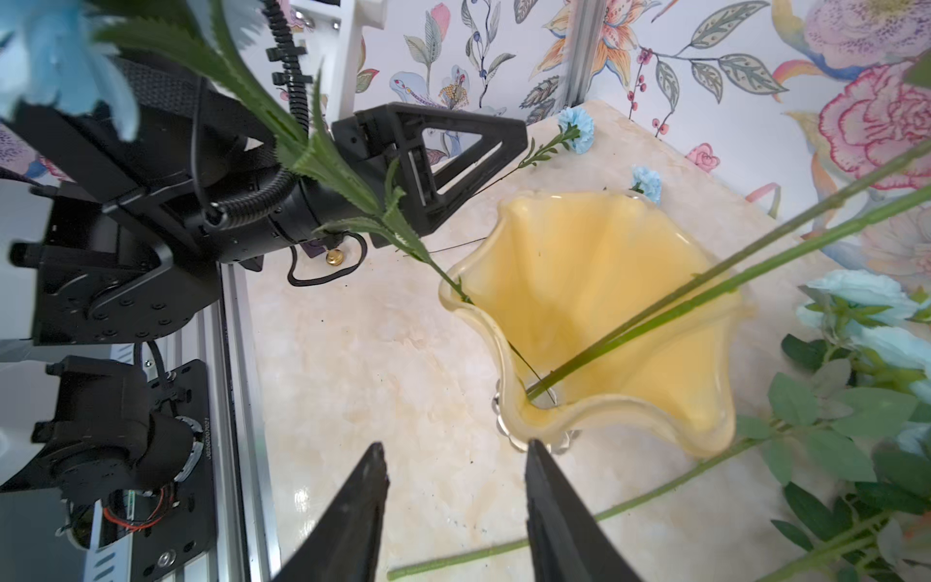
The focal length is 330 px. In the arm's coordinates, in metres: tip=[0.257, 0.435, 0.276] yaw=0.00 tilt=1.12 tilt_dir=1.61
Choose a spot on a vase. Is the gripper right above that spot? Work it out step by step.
Vase: pixel (580, 257)
Where the gripper would land: (475, 519)
Gap right in the image: about 0.078 m
Gap up in the image: about 0.127 m
Image right, in the arm's axes = (cos(yaw), sin(yaw)) = (cos(0.00), sin(0.00)) = (1.000, 0.000)
Image up, in the arm's axes = (-sin(yaw), cos(yaw)) = (0.000, 1.000)
Move = gap right * image right + gap up * image up = 0.078 * (1.000, 0.000) + 0.127 * (0.000, 1.000) = (0.078, 0.127) m
Target = tip + move = (0.257, 0.435) + (0.078, 0.127) = (0.335, 0.562) m
Length of the move = sqrt(0.078^2 + 0.127^2) = 0.149 m
Lined up (within 0.02 m)? 0.149 >= 0.02, so no
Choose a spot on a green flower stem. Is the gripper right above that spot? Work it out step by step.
Green flower stem: pixel (670, 314)
Where the gripper would land: (475, 519)
Gap right in the image: about 0.114 m
Gap up in the image: about 0.078 m
Image right, in the arm's axes = (cos(yaw), sin(yaw)) = (cos(0.00), sin(0.00)) = (1.000, 0.000)
Image up, in the arm's axes = (-sin(yaw), cos(yaw)) = (0.000, 1.000)
Move = gap right * image right + gap up * image up = 0.114 * (1.000, 0.000) + 0.078 * (0.000, 1.000) = (0.114, 0.078) m
Target = tip + move = (0.257, 0.435) + (0.114, 0.078) = (0.371, 0.513) m
Length of the move = sqrt(0.114^2 + 0.078^2) = 0.138 m
Lined up (within 0.02 m)? 0.138 >= 0.02, so no
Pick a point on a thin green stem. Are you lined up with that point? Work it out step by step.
Thin green stem: pixel (622, 334)
Where the gripper would land: (475, 519)
Gap right in the image: about 0.101 m
Gap up in the image: about 0.085 m
Image right, in the arm's axes = (cos(yaw), sin(yaw)) = (cos(0.00), sin(0.00)) = (1.000, 0.000)
Image up, in the arm's axes = (-sin(yaw), cos(yaw)) = (0.000, 1.000)
Move = gap right * image right + gap up * image up = 0.101 * (1.000, 0.000) + 0.085 * (0.000, 1.000) = (0.101, 0.085) m
Target = tip + move = (0.257, 0.435) + (0.101, 0.085) = (0.358, 0.520) m
Length of the move = sqrt(0.101^2 + 0.085^2) = 0.132 m
Lined up (within 0.02 m)? 0.132 >= 0.02, so no
